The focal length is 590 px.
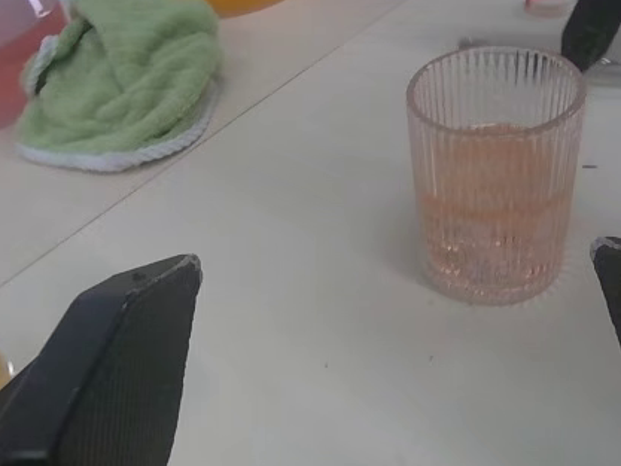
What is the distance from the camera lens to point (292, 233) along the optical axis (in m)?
0.322

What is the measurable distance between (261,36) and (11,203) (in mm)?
239

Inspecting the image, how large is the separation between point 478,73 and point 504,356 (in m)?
0.120

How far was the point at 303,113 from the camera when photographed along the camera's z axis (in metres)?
0.405

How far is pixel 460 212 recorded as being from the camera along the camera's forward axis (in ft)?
0.733

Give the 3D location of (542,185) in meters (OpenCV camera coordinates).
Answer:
(0.088, -0.018, 0.217)

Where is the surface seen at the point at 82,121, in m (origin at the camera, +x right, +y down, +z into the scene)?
(-0.156, -0.077, 0.409)

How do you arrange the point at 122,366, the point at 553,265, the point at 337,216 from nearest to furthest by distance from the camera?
1. the point at 122,366
2. the point at 553,265
3. the point at 337,216

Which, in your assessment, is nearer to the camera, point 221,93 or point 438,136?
point 438,136

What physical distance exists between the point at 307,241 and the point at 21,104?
0.288m

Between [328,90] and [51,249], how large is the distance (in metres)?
0.211

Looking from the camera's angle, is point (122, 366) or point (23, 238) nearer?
point (122, 366)

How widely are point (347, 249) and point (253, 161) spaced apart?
4.26 inches

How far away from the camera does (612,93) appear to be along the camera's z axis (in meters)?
0.347

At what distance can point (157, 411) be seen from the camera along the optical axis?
3.21 inches

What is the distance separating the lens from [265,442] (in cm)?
23.8

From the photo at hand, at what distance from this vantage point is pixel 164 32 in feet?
1.369

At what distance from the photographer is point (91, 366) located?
66 mm

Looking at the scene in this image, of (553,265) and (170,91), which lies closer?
(553,265)

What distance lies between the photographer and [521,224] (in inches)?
8.89

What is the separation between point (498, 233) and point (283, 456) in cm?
12.0

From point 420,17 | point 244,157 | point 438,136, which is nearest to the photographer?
point 438,136

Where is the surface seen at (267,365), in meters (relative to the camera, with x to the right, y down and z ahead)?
(-0.019, 0.058, 0.264)
